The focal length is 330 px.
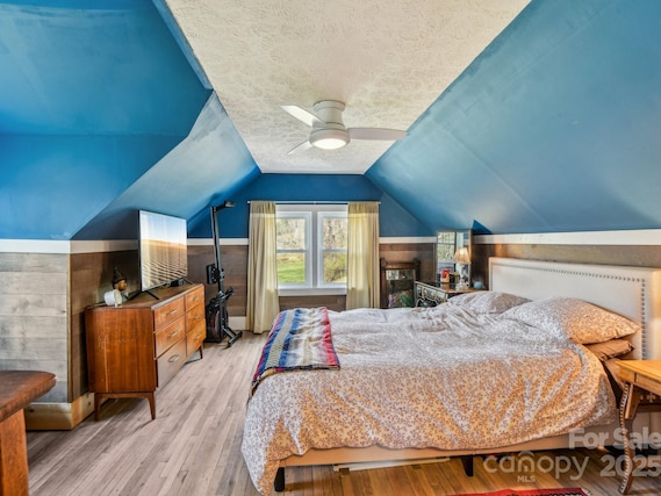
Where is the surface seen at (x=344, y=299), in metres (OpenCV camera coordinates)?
(0.22, 0.82, 5.35)

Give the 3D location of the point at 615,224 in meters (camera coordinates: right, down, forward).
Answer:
(2.10, -0.17, 2.55)

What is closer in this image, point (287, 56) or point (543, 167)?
point (287, 56)

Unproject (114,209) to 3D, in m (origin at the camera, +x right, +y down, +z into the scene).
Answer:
(-1.75, -0.31, 2.62)

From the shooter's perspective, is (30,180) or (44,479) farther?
(30,180)

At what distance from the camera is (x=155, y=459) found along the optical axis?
85.6 inches

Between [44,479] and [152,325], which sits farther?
[152,325]

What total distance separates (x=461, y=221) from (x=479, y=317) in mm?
1727

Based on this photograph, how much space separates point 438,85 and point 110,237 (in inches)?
117

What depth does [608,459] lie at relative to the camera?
2255 mm

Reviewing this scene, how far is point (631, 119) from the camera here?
1.73m

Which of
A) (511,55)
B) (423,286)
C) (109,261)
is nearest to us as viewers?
(511,55)

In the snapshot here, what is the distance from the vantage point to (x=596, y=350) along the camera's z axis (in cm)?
227

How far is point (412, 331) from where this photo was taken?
2761 millimetres

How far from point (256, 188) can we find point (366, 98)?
3.02 metres

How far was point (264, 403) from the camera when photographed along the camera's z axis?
6.12 ft

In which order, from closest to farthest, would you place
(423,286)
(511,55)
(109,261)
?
(511,55), (109,261), (423,286)

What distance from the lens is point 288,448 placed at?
5.95 feet

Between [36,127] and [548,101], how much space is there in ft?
10.9

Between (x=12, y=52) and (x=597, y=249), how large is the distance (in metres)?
4.22

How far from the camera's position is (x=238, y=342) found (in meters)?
4.61

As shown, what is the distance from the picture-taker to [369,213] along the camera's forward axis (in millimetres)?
5209

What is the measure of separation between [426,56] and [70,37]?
1962mm
